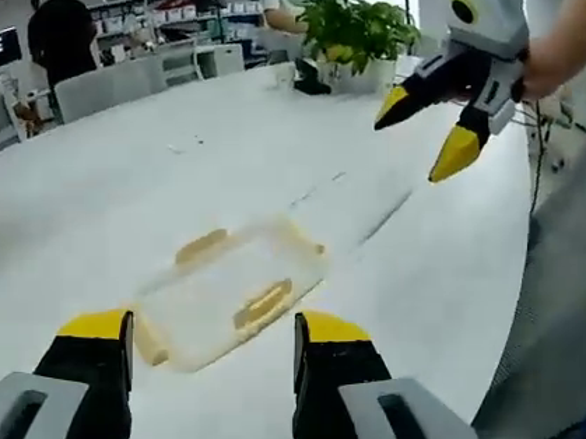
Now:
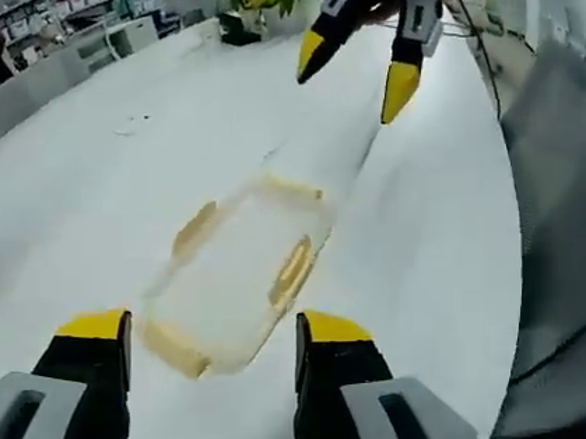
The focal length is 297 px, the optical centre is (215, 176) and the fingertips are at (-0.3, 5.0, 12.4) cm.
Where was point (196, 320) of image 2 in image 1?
[172, 322]
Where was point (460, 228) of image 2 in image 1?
[448, 312]
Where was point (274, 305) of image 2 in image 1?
[238, 329]
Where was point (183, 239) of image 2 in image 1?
[189, 252]
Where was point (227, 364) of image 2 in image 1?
[184, 365]
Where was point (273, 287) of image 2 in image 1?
[239, 313]
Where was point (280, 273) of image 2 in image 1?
[249, 304]
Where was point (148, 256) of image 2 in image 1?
[153, 258]
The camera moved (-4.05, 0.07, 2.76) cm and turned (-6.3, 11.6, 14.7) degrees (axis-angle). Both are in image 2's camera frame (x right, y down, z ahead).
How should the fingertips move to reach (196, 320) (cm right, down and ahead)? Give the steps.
In image 1: (172, 322)
Lens distortion: large, but it mostly cancels out here
With the camera's turn undone = (172, 322) rotated by (6.3, -11.6, -14.7) degrees = (147, 302)
Parallax in x = 147 − 196 = -49 px
Pixels from centre = 147 − 215 = -68 px
Depth = (focal length × move right − pixels from centre × move ahead) / parallax = (297 × (-4.05) − (-68) × 2.76) / (-49) = (-1202.85 − (-187.68)) / (-49) = -1015.17 / (-49) = 20.7 cm
Right of the camera ≈ -1.5 cm
Down from the camera ≈ 11.0 cm
Offset = (right, down, depth) − fingertips = (-1.5, 11.0, 20.7) − (-0.3, 5.0, 12.4) = (-1.2, 6.0, 8.3) cm
Between the fingers? no
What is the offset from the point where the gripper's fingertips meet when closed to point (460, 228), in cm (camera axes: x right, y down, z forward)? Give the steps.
In image 1: (448, 312)
Lens distortion: large, but it mostly cancels out here
With the camera's turn undone = (448, 312) rotated by (6.3, -11.6, -14.7) degrees = (376, 214)
Parallax in x = 376 − 460 = -84 px
Pixels from centre = 376 − 215 = 161 px
Depth = (focal length × move right − pixels from centre × move ahead) / parallax = (297 × (-4.05) − 161 × 2.76) / (-84) = (-1202.85 − 444.36) / (-84) = -1647.21 / (-84) = 19.6 cm
Right of the camera ≈ 22.1 cm
Down from the camera ≈ 4.6 cm
Offset = (right, down, depth) − fingertips = (22.1, 4.6, 19.6) − (-0.3, 5.0, 12.4) = (22.4, -0.4, 7.2) cm
Between the fingers? no
